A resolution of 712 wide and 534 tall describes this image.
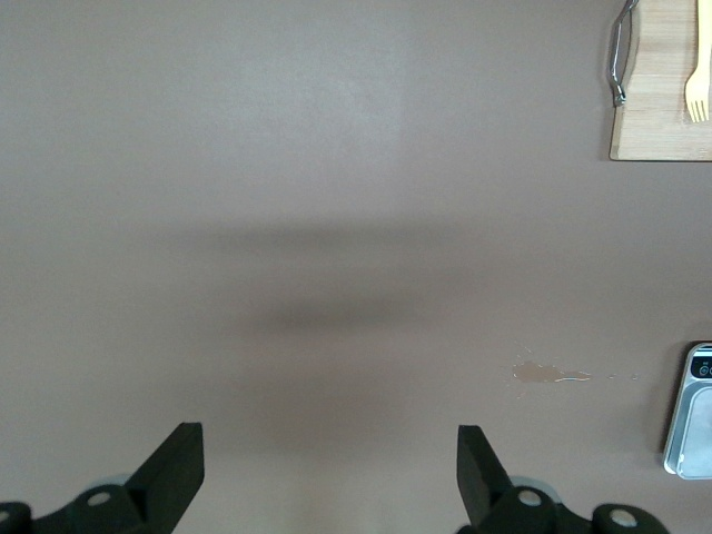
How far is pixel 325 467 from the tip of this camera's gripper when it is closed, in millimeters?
483

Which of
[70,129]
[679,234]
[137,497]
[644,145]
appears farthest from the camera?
[679,234]

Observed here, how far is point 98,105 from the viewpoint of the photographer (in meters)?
0.457

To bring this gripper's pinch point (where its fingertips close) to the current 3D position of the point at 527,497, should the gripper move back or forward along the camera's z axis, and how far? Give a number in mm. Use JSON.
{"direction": "back", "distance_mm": 61}

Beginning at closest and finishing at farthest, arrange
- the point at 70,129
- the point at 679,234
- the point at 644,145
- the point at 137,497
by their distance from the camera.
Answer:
the point at 137,497 < the point at 70,129 < the point at 644,145 < the point at 679,234

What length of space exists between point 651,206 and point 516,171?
180 millimetres

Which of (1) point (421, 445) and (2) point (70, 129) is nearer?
(2) point (70, 129)

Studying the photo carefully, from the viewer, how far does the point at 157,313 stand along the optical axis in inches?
20.58

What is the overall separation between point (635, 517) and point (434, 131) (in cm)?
44.8

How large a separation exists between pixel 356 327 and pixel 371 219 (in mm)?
137

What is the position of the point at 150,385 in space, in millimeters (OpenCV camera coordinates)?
(-267, 145, 547)

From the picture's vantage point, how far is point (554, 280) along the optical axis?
0.545 metres

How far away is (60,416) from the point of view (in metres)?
0.551

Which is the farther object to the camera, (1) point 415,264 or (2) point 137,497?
(1) point 415,264

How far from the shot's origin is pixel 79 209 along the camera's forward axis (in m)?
0.484

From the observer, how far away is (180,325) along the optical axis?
0.528 metres

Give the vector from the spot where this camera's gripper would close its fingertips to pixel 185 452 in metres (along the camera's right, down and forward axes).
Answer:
(-0.045, -0.005, -0.029)

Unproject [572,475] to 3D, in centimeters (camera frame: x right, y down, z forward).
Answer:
(31.3, 30.0, 62.9)

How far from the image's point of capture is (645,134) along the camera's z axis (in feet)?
1.616

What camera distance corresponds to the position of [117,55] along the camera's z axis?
0.445 metres

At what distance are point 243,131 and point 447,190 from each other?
241 millimetres

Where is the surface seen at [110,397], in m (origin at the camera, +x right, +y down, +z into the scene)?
(-0.319, 0.162, 0.548)

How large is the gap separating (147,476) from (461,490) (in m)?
0.099

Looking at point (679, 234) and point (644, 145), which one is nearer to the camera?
point (644, 145)

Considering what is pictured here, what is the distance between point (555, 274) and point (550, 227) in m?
0.061

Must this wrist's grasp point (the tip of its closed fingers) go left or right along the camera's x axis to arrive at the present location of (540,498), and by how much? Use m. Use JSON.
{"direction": "right", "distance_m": 0.053}

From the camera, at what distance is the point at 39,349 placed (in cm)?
52.5
